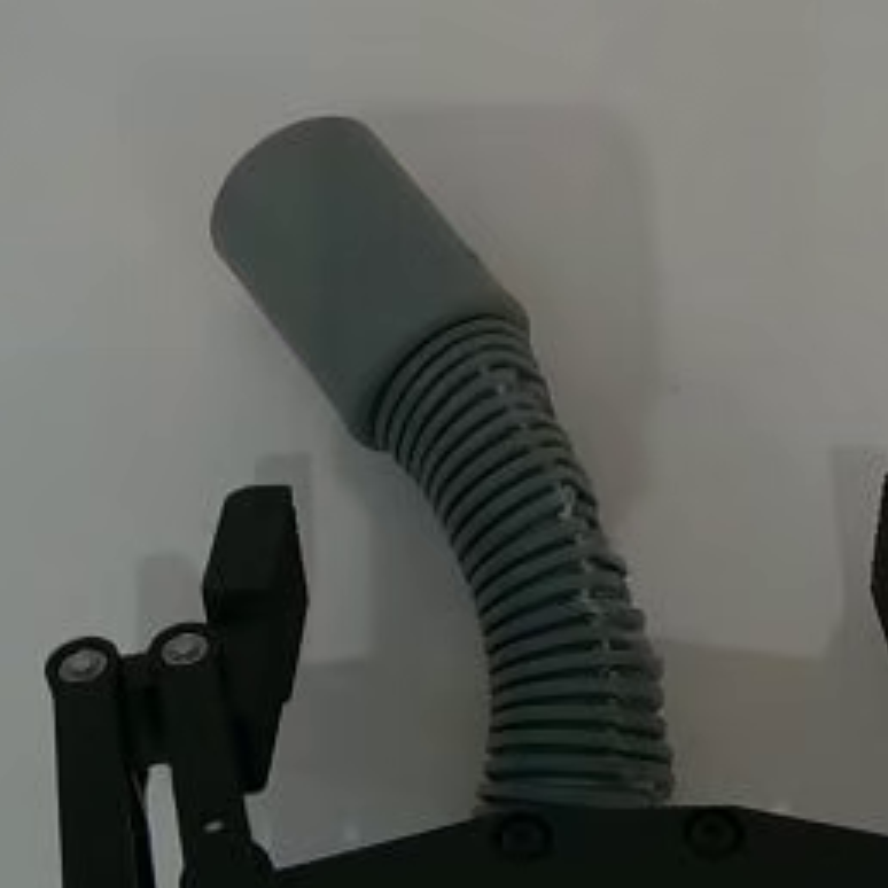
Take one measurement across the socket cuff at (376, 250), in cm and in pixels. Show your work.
True span ≈ 2.6 cm
Endpoints: (278, 332), (432, 205)
Span in pixels = √((432 − 278)² + (332 − 205)²) = 200 px
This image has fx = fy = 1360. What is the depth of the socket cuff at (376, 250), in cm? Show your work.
Depth = focal length × true span ÷ span in pixels = 1360 × 2.6 ÷ 200 = 17.7 cm
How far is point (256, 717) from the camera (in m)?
0.15
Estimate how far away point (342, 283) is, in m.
0.17
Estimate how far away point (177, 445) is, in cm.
18.9
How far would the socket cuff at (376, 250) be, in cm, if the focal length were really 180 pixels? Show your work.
Depth = focal length × true span ÷ span in pixels = 180 × 2.6 ÷ 200 = 2.3 cm
